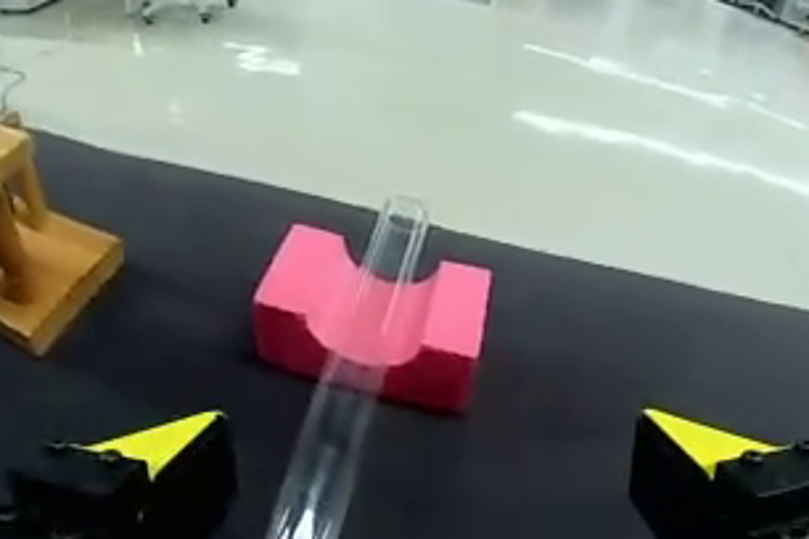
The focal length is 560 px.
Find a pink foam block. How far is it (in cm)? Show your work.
Location: (426, 347)
Opposite edges: (258, 291), (479, 345)
Size in pixels = √((479 − 258)² + (345 − 291)²) = 228 px
True size ≈ 7.8 cm
Depth = focal length × true size / size in pixels = 560 × 7.8 / 228 = 19.2 cm
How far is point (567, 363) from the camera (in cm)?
23.0
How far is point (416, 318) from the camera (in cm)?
20.0
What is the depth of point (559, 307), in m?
0.257
